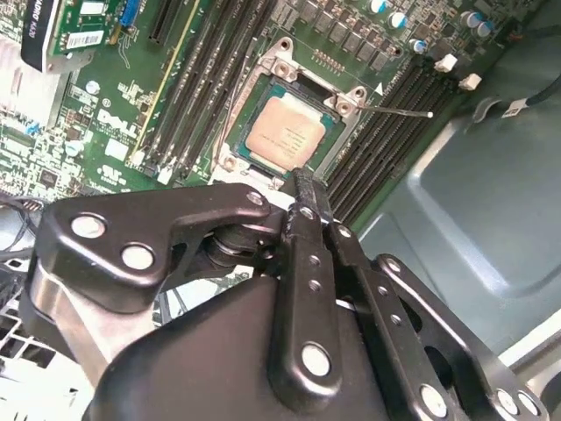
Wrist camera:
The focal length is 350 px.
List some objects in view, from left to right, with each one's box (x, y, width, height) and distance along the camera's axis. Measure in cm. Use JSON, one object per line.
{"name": "green motherboard", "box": [0, 0, 541, 229], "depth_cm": 22.3}
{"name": "black cable", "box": [510, 25, 51, 16], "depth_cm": 19.2}
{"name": "black cable", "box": [526, 75, 35, 32], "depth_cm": 17.2}

